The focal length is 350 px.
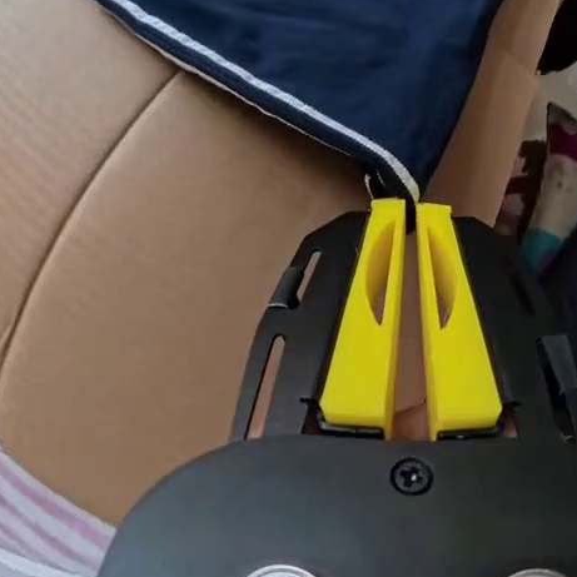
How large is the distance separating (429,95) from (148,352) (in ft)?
1.118

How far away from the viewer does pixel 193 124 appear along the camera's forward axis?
296 mm

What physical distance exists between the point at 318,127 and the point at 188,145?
0.387 feet

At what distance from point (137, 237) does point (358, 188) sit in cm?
20.1

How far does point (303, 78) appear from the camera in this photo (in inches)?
10.66

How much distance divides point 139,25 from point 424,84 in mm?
282

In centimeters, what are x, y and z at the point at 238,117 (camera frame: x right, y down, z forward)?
(-5.3, -15.1, 30.0)

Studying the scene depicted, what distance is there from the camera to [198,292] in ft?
0.982

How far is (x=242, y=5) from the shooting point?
0.267m

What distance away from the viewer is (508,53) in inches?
13.22

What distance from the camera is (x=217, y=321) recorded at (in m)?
0.302

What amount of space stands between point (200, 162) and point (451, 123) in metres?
0.238

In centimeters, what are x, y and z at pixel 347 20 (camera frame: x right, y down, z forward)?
(4.2, -25.7, 27.5)

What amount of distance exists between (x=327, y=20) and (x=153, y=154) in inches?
8.10

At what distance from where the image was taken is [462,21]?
0.280 meters

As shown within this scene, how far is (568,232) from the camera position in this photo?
0.646 m

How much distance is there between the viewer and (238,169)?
0.302 meters

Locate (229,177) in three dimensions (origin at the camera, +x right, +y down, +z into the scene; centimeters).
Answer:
(-5.4, -9.3, 30.1)
